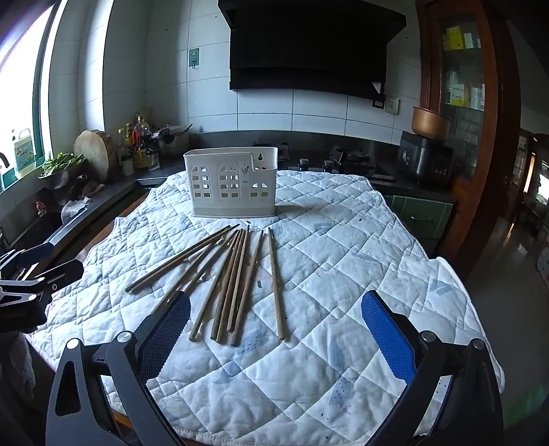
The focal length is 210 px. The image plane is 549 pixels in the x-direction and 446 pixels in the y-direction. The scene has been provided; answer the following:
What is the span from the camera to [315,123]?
111.6 centimetres

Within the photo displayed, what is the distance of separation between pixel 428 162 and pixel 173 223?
1036 mm

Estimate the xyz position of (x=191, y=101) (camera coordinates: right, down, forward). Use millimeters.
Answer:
(-510, -824, 1059)

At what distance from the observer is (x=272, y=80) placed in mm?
937

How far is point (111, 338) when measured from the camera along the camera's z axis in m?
0.191

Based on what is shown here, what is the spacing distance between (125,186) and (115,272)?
2.066ft

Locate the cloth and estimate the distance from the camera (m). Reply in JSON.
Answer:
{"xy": [343, 274], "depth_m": 0.315}

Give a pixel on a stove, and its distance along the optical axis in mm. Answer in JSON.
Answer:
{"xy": [343, 161], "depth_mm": 936}

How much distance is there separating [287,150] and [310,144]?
11.58 inches

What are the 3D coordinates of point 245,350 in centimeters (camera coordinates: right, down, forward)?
(-3.1, 12.9, 20.8)

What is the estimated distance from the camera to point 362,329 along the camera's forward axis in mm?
228

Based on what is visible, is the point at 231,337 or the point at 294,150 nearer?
the point at 231,337

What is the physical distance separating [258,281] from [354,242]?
0.667ft

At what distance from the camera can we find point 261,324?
0.786ft

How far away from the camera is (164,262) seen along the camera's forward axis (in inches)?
12.93

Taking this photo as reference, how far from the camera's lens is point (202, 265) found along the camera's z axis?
325 millimetres

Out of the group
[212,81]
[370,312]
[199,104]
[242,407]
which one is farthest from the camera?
[199,104]

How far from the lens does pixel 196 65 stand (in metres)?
0.922

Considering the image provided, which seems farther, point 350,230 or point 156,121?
point 156,121
